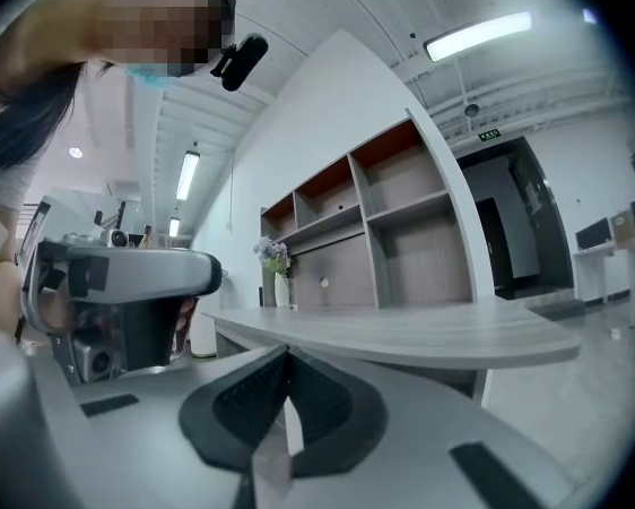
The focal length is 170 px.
i need the depth for the point at (154, 262)
[centimetres] Answer in a sentence. Answer: It's roughly 6.9 cm from the lens.
i need the depth for the point at (434, 344)
[centimetres] Answer in a sentence. Answer: It's roughly 14.5 cm from the lens.
i need the depth for the point at (212, 192)
[centimetres] Answer in a sentence. Answer: It's roughly 267.0 cm from the lens.
i need the depth for the point at (263, 186)
[centimetres] Answer in a sentence. Answer: It's roughly 132.4 cm from the lens.
i need the depth for the point at (161, 252)
[centimetres] Answer in a sentence. Answer: It's roughly 7.1 cm from the lens.
i need the depth for the point at (273, 111)
[centimetres] Answer in a sentence. Answer: It's roughly 139.3 cm from the lens.
The point at (329, 109) — depth in centimetres? Answer in a sentence. Answer: That's 87.6 cm.
